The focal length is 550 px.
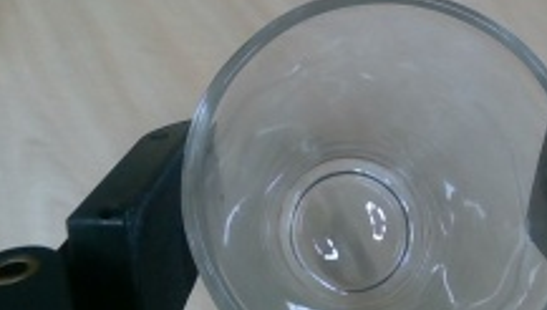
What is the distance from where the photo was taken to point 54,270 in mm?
70

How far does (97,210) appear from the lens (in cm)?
7.4

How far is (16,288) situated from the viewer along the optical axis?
67 mm

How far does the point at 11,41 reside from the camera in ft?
0.827

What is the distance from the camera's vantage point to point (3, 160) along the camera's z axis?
0.238m

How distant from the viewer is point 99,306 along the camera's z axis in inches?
2.98

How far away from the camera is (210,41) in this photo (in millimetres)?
251

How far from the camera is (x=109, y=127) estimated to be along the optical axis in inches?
9.48

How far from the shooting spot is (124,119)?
0.241m
